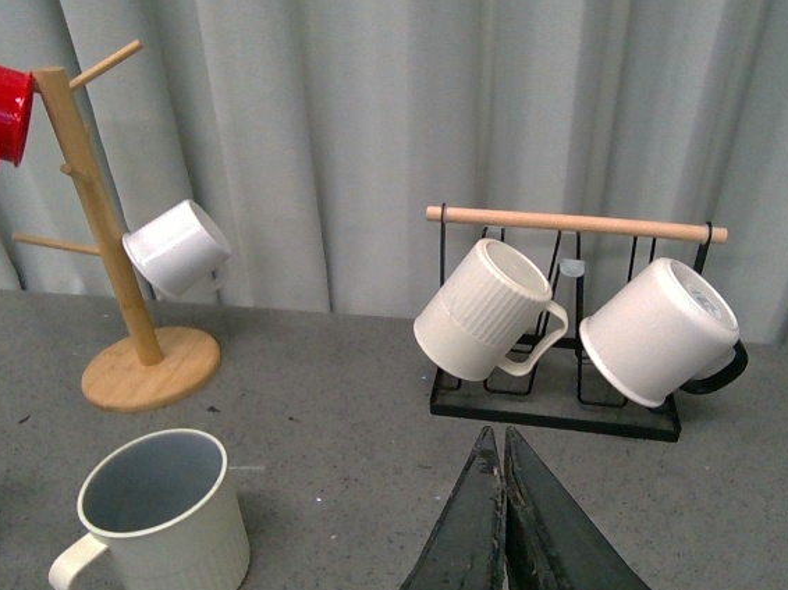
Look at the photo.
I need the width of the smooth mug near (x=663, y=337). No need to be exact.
about 11 centimetres
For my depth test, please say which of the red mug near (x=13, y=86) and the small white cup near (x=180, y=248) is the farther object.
the small white cup
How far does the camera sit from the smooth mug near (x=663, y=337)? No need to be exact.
about 41 centimetres
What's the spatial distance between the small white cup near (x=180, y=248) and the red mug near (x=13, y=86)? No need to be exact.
about 16 centimetres
